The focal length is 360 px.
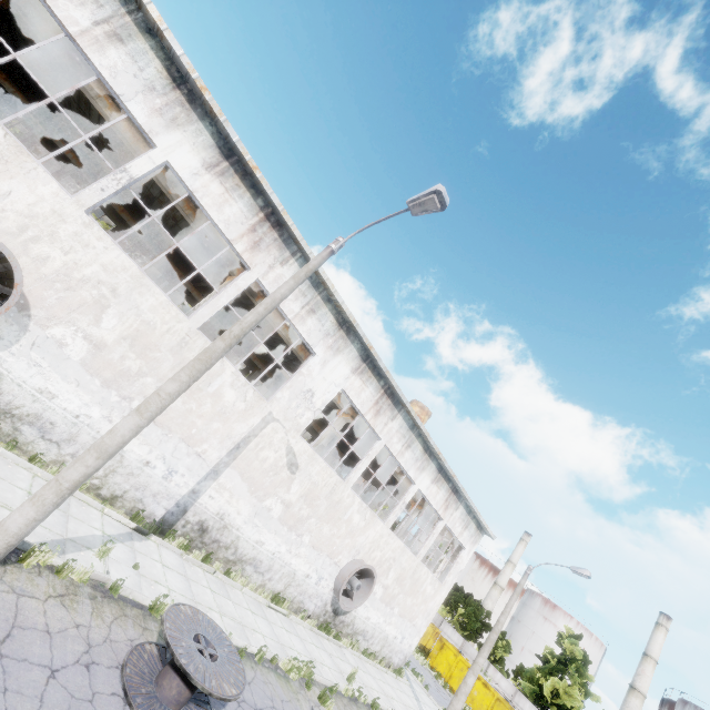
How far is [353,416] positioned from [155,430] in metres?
10.4

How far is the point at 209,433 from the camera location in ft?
39.6

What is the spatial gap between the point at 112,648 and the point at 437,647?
35.9 meters

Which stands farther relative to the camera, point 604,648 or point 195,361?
point 604,648

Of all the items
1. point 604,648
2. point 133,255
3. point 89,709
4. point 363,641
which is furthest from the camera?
point 604,648

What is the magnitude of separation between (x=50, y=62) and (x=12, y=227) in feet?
48.5

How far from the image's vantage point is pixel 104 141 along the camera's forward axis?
19594mm

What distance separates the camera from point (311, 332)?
13.7 metres

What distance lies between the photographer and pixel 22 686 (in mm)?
4707

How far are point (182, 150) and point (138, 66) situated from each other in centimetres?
206

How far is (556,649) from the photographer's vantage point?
183ft

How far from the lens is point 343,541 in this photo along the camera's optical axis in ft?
54.5

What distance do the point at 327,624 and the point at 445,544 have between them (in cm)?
3676

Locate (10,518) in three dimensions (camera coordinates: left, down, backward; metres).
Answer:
(5.70, 2.71, -5.88)

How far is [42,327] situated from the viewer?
358 inches

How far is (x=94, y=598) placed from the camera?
7.04 meters

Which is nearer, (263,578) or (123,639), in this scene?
(123,639)

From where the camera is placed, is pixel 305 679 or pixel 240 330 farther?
pixel 305 679

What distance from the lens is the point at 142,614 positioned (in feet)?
25.5

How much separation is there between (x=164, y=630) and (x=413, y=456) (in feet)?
45.5

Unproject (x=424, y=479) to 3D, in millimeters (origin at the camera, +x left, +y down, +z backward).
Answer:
(-3793, 6828, -19422)

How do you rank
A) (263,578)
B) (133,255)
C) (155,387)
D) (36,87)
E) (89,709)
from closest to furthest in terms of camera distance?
(89,709) < (155,387) < (263,578) < (36,87) < (133,255)

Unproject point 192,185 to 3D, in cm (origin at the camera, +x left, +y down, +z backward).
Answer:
(483, -503, -1055)
